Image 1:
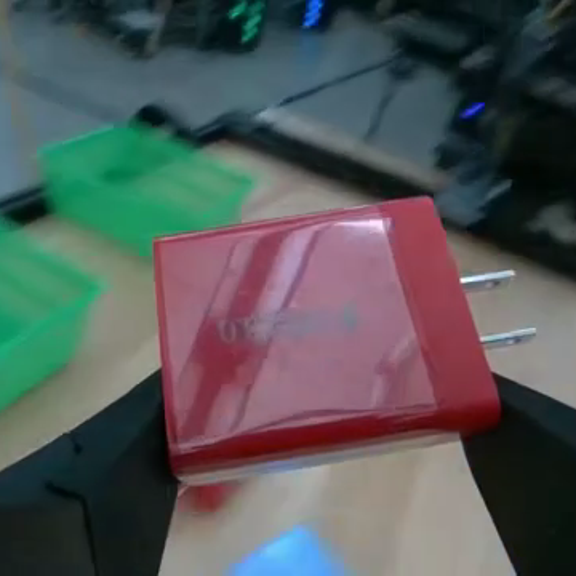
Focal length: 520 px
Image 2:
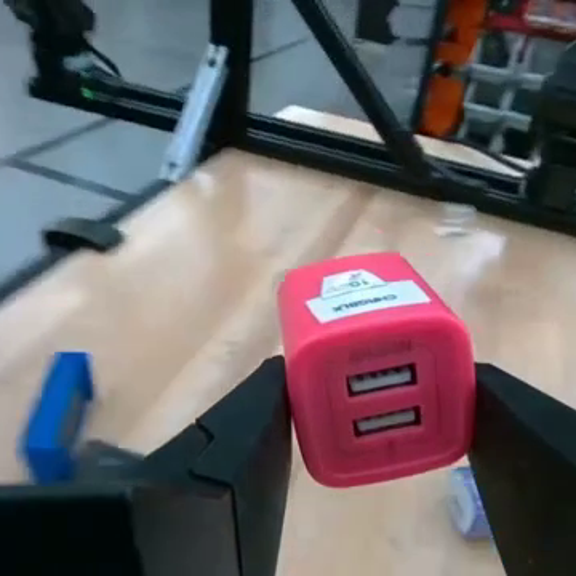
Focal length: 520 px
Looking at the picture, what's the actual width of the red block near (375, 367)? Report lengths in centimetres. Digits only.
3.5
